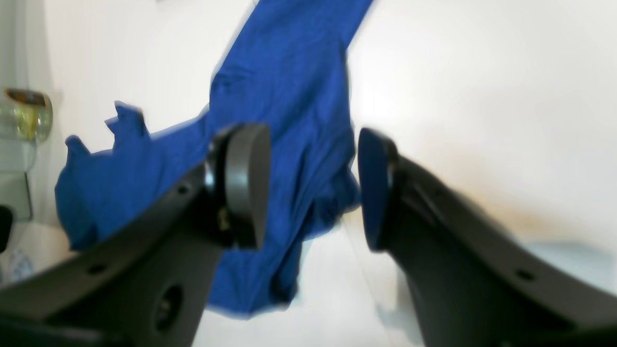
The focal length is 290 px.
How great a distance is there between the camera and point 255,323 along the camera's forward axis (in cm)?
29.6

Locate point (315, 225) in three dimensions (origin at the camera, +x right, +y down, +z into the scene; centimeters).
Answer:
(0.6, 4.6, 25.6)

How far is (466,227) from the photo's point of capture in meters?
0.06

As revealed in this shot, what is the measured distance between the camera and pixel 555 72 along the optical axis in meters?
0.18

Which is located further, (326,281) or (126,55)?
(126,55)

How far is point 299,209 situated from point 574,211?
19.2 centimetres

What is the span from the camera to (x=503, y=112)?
7.65 inches

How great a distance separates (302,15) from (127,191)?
329mm

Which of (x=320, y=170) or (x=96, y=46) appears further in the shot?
(x=96, y=46)

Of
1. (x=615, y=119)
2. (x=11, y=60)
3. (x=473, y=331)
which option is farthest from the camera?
(x=11, y=60)

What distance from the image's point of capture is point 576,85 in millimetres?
176

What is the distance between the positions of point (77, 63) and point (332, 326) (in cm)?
57.0

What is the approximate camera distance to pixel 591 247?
0.17 meters

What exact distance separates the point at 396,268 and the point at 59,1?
719 mm

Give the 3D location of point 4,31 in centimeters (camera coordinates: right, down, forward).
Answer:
(-68.5, -32.0, 63.5)

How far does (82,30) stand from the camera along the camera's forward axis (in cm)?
47.7

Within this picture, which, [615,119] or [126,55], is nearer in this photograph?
[615,119]

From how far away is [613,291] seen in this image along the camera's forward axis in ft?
0.54

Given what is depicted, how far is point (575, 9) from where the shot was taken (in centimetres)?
17.6

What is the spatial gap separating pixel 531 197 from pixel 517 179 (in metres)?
0.01

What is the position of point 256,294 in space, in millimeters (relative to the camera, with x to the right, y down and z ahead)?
(-52, 121, 291)

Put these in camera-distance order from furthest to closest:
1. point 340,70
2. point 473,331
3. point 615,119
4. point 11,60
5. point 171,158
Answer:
point 11,60 > point 171,158 > point 340,70 > point 615,119 > point 473,331

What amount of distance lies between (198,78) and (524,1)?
314mm
